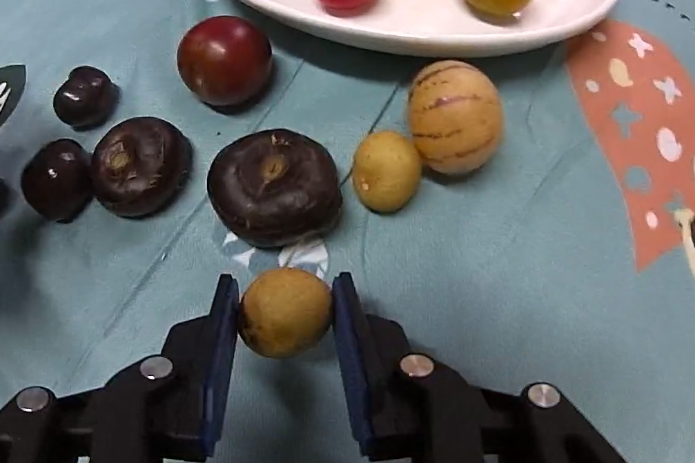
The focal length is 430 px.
distance the small yellow-brown fruit near [286, 312] and the striped yellow melon near [455, 116] -> about 81 millimeters
Estimate the small yellow fruit near [387, 170]'s real width, not how big it looks in the image. -> about 25 millimeters
Compute the norm of the vector from the white plate near [590, 5] to the small yellow fruit near [387, 170]. -> about 138 millimeters
